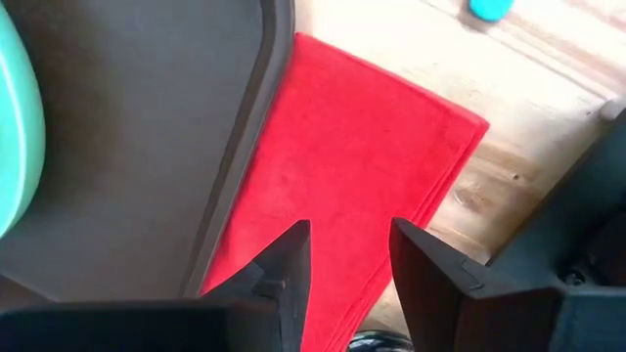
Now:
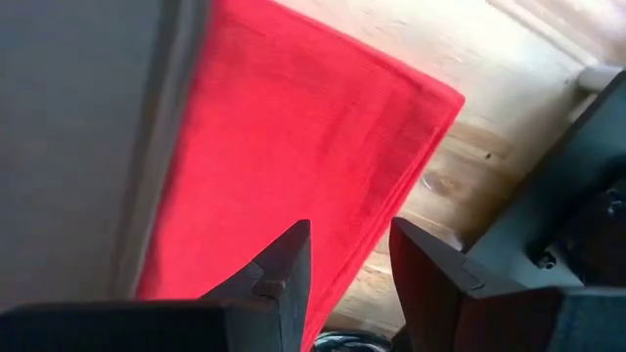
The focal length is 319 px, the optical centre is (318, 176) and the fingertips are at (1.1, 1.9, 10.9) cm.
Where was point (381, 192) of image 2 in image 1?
[413, 202]
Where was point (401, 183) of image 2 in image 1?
[431, 193]
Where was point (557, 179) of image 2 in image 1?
[577, 197]
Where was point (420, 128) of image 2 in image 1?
[448, 146]
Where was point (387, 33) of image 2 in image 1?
[423, 71]
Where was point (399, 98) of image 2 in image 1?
[431, 121]
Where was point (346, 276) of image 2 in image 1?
[378, 282]
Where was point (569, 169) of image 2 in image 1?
[589, 189]
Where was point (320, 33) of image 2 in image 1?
[368, 70]
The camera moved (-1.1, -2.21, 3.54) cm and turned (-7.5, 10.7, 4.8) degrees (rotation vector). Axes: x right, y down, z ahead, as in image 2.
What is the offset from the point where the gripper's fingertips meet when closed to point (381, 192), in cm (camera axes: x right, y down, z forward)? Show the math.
Match in image 1: (413, 202)
Lens distortion: small
With the camera's turn undone = (413, 202) rotated by (7.5, -10.7, -4.8) degrees = (351, 155)
Parallax in y = 155 − 192 = -37 px
Pixels from centre = 155 − 176 = -21 px
Depth = (focal length × move down − pixels from centre × move ahead) ÷ parallax = (319 × (-2.21) − (-21) × 3.54) ÷ (-37) = (-704.99 − (-74.34)) ÷ (-37) = -630.65 ÷ (-37) = 17.0 cm
Right of the camera = (x − centre x) × depth ÷ focal length = (381 − 318) × 17.0 ÷ 319 = 3.4 cm
Down from the camera = (y − centre y) × depth ÷ focal length = (192 − 176) × 17.0 ÷ 319 = 0.9 cm
Offset = (right, down, depth) − fingertips = (3.4, 0.9, 17.0) − (1.1, 1.9, 10.9) = (2.3, -1.0, 6.1) cm
If I closed now, would that point be between the fingertips? no
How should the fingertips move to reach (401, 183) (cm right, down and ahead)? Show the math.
Match in image 1: (431, 193)
Lens distortion: small
With the camera's turn undone = (431, 193) rotated by (7.5, -10.7, -4.8) degrees = (367, 145)
Parallax in y = 145 − 183 = -38 px
Pixels from centre = 145 − 176 = -31 px
Depth = (focal length × move down − pixels from centre × move ahead) ÷ parallax = (319 × (-2.21) − (-31) × 3.54) ÷ (-38) = (-704.99 − (-109.74)) ÷ (-38) = -595.25 ÷ (-38) = 15.7 cm
Right of the camera = (x − centre x) × depth ÷ focal length = (401 − 318) × 15.7 ÷ 319 = 4.1 cm
Down from the camera = (y − centre y) × depth ÷ focal length = (183 − 176) × 15.7 ÷ 319 = 0.3 cm
Offset = (right, down, depth) − fingertips = (4.1, 0.3, 15.7) − (1.1, 1.9, 10.9) = (3.0, -1.6, 4.8) cm
If I closed now, would that point be between the fingertips? no
